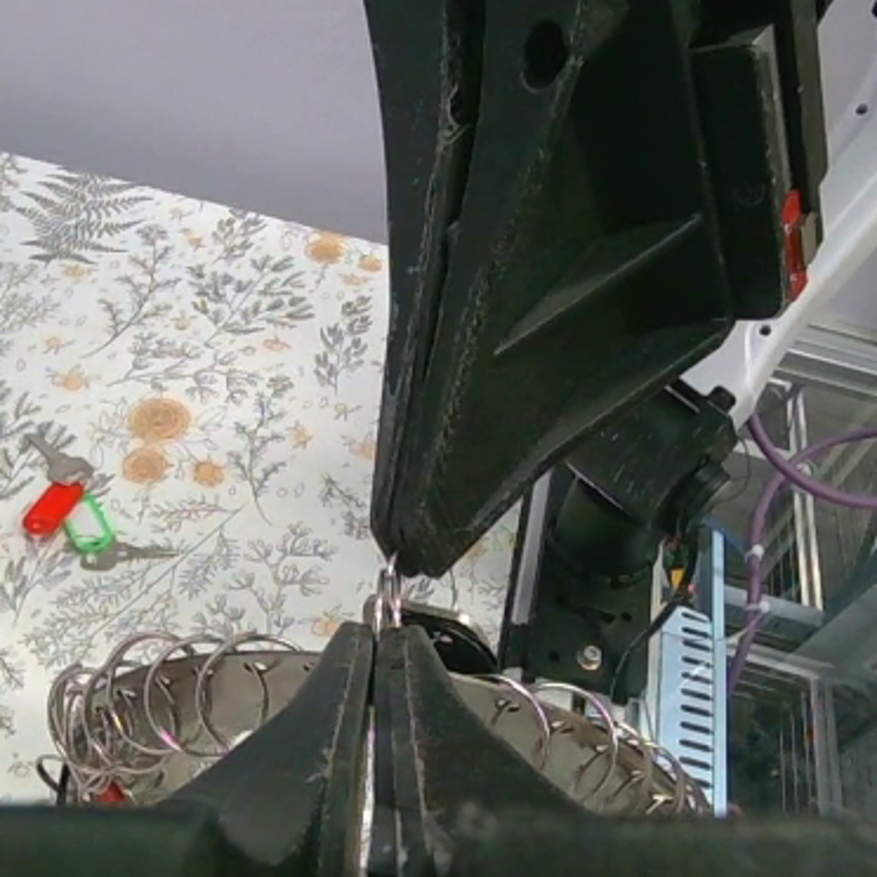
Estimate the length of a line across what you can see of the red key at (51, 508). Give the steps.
True span ≈ 3.9 cm
Edge pixels: (32, 533), (72, 483)
Span in the image = √((72 − 32)² + (533 − 483)²) = 64 px
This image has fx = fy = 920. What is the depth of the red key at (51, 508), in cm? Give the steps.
Distance = focal length × true span ÷ span in the image = 920 × 3.9 ÷ 64 = 56.1 cm
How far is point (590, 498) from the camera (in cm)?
51.9
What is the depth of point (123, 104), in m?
0.75
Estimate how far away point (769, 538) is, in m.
0.61
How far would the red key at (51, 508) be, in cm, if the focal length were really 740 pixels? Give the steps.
Distance = focal length × true span ÷ span in the image = 740 × 3.9 ÷ 64 = 45.1 cm
